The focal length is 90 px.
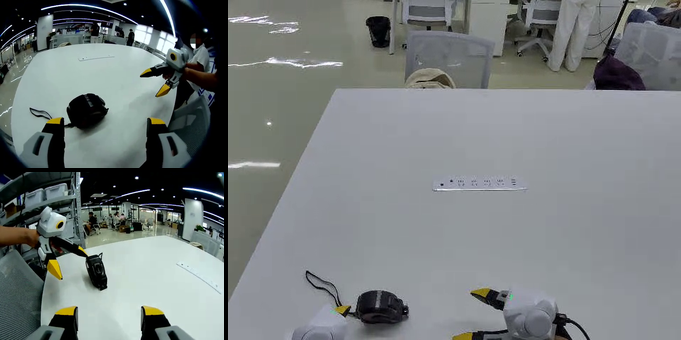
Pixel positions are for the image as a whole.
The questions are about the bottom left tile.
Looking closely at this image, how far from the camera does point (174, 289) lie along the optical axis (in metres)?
0.234

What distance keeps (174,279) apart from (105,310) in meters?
0.263

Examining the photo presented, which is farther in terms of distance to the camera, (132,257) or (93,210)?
(93,210)

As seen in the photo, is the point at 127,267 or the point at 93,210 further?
the point at 93,210

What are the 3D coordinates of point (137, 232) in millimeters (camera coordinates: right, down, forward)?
(1405, -1368, 4912)

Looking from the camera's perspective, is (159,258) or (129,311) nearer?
(129,311)

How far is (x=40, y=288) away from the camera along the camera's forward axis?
267 millimetres

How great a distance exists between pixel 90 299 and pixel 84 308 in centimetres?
3.7

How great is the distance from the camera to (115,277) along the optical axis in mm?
316

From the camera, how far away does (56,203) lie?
93.3 centimetres

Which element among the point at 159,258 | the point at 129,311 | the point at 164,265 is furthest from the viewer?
the point at 159,258

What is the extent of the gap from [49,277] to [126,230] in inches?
189.98

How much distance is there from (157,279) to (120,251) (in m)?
0.283

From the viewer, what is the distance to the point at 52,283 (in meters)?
0.288

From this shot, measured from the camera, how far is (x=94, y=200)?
220.36 inches

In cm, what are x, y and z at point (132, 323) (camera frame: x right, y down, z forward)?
(4.7, 14.7, 15.8)

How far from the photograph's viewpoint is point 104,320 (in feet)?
0.553

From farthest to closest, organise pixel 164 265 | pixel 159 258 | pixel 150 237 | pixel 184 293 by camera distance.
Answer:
pixel 150 237 > pixel 159 258 > pixel 164 265 > pixel 184 293

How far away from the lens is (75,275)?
33.3 cm

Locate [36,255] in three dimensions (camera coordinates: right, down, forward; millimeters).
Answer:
(-868, -33, 799)

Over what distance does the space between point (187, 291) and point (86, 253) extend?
0.379m

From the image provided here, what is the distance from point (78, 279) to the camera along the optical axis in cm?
30.8

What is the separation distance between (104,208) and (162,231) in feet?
13.573
